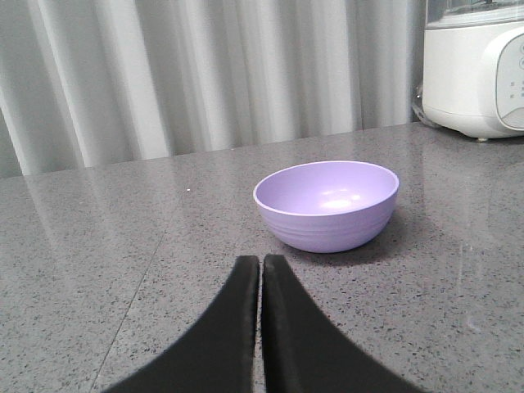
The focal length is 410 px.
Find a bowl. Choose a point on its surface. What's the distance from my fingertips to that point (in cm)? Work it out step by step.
Where the fingertips would meet: at (262, 287), depth ≈ 12.0 cm
Bowl: at (326, 206), depth ≈ 43.9 cm
Forward = object depth - fingertip depth = 43.9 - 12.0 = 31.9 cm
Right of the fingertips ≈ 6.8 cm
Down from the fingertips ≈ -0.7 cm
Total distance = √(forward² + right² + down²) = √(31.9² + 6.8² + (-0.7)²) = 32.6 cm
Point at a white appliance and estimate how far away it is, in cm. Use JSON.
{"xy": [473, 38], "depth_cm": 56.7}
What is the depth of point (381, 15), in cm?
74.8
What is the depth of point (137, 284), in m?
0.381
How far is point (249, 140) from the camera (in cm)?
82.5
